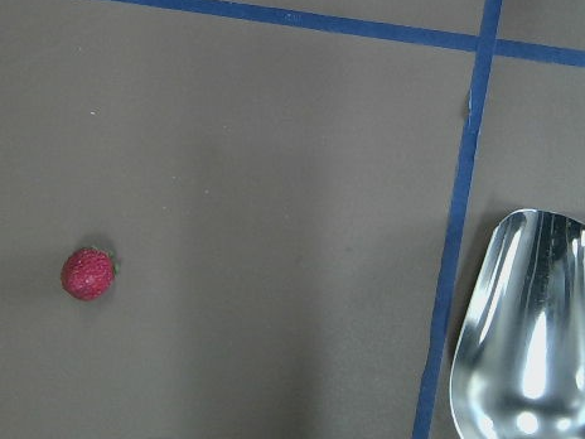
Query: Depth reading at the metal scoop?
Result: 335 mm
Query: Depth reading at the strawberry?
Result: 359 mm
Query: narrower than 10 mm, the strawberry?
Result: nope
